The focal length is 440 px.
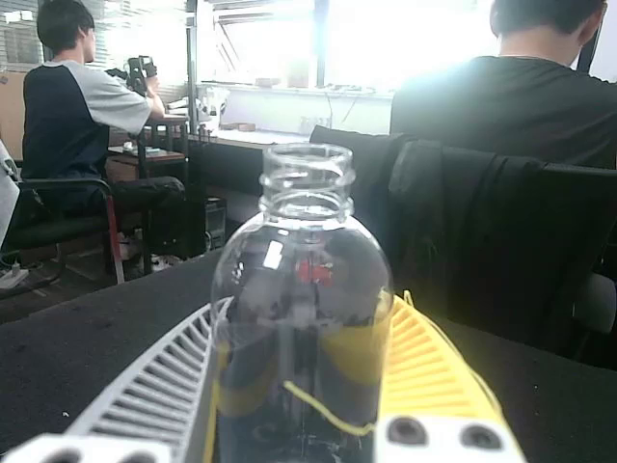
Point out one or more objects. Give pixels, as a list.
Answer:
- uncapped clear bottle (301, 290)

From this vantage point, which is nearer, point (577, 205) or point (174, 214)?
point (577, 205)

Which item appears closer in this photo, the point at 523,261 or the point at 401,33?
the point at 523,261

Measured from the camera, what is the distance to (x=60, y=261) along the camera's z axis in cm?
180.1

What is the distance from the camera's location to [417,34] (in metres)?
2.110

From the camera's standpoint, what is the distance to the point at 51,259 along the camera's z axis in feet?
6.076

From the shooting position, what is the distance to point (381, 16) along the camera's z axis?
2.161 metres

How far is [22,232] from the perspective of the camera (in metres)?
1.374

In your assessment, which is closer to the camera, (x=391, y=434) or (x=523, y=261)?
(x=391, y=434)

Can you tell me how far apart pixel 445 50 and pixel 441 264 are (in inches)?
70.32

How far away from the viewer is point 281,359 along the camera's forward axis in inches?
3.50

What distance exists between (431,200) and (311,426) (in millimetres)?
532

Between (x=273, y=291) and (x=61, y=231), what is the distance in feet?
5.055

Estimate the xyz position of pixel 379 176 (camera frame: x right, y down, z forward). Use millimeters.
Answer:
(115, -70, 619)

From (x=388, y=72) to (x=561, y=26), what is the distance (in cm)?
162.8

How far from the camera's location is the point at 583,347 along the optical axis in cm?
65.8

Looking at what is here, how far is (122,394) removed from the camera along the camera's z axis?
0.279 feet

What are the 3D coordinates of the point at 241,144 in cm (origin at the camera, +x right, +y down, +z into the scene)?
(-22.8, -32.9, 176.4)
